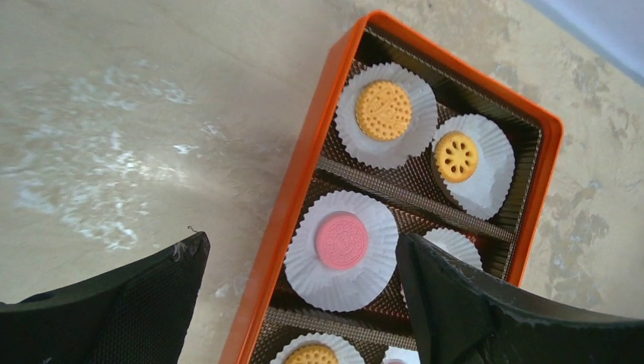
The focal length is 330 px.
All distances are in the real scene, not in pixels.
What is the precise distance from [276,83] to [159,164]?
0.102 m

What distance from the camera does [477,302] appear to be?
8.3 centimetres

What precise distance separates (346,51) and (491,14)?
0.653 feet

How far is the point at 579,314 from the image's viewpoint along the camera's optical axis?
6.2 centimetres

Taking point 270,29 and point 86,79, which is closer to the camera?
point 86,79

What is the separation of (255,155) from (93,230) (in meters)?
0.117

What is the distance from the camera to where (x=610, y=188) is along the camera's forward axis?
386 mm

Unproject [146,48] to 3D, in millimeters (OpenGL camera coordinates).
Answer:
(-122, 92, -219)

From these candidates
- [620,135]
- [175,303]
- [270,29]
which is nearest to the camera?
[175,303]

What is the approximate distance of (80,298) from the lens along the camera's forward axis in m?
0.072

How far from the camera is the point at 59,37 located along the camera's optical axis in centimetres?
20.3

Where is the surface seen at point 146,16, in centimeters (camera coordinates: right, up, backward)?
(-12.2, 11.4, -21.8)

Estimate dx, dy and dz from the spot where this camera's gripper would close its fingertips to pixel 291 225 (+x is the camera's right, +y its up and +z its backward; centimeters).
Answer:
(-1.4, 0.0, -5.3)

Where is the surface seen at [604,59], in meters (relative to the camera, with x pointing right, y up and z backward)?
(0.322, 0.146, -0.375)

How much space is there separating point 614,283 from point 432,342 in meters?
0.427

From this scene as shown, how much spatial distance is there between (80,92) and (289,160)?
14.4cm

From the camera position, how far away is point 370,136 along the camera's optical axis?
0.259 m

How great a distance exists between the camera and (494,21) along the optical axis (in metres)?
0.318

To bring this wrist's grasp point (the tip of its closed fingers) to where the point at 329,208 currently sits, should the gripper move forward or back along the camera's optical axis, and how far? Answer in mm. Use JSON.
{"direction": "forward", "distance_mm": 100}

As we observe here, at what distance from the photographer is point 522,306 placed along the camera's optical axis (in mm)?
71

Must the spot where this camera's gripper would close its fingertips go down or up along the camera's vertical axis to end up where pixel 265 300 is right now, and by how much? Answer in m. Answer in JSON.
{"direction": "down", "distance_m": 0.045}

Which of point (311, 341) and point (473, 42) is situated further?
point (473, 42)

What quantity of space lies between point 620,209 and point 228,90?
0.466 metres

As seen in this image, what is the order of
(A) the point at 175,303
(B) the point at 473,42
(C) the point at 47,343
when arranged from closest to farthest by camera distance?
(C) the point at 47,343, (A) the point at 175,303, (B) the point at 473,42

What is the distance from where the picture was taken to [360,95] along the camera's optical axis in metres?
0.254

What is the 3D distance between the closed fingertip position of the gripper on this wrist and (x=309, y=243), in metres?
0.100

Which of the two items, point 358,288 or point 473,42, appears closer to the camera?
point 358,288
